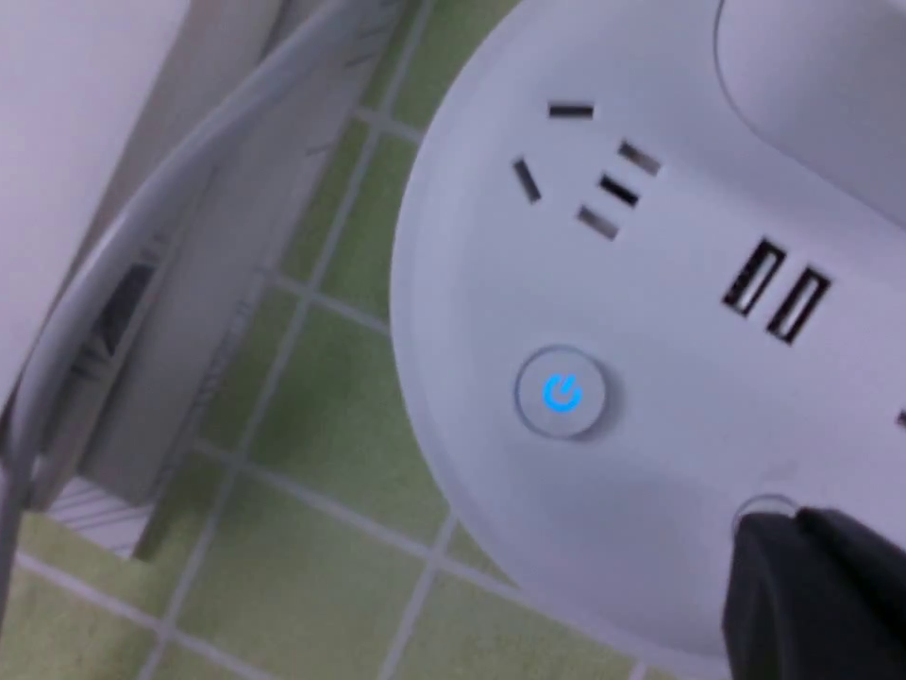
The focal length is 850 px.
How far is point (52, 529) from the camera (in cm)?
18.9
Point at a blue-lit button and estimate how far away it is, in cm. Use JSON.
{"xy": [561, 381], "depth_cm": 14.7}
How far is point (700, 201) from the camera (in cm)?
14.6
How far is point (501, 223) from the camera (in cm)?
15.0
